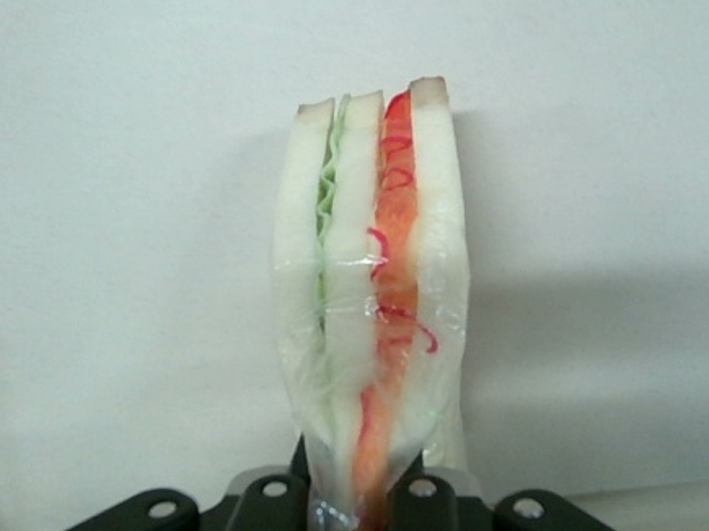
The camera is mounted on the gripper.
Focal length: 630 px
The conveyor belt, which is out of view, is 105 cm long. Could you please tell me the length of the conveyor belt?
105 cm
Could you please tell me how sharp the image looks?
Slightly soft and grainy
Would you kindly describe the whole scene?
A black gripper at the bottom of the view holds a triangular sandwich in clear plastic wrap. The sandwich has white bread with a green layer and an orange-red filling. Behind it is a plain, pale surface with soft shadows on the right.
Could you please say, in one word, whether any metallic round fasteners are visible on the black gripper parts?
Yes
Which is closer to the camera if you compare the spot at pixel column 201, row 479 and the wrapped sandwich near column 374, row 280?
The wrapped sandwich near column 374, row 280
